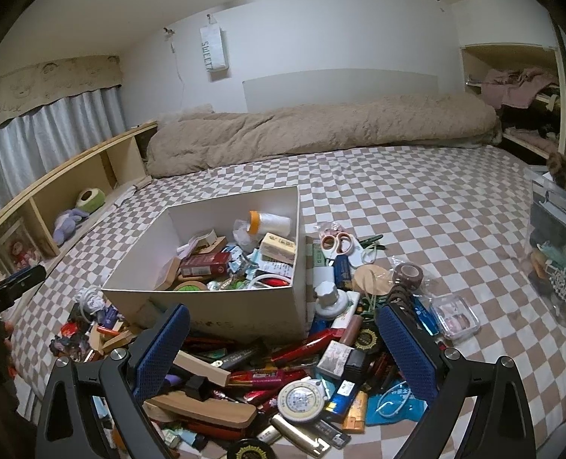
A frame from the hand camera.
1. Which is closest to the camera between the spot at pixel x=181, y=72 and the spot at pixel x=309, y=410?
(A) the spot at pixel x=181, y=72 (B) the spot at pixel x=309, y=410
B
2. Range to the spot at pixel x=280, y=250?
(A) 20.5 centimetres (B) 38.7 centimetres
B
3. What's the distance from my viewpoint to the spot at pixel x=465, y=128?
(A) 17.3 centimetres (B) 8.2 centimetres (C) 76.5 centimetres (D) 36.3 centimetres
C
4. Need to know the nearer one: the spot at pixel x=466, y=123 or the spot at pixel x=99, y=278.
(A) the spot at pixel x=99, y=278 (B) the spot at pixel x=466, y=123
A
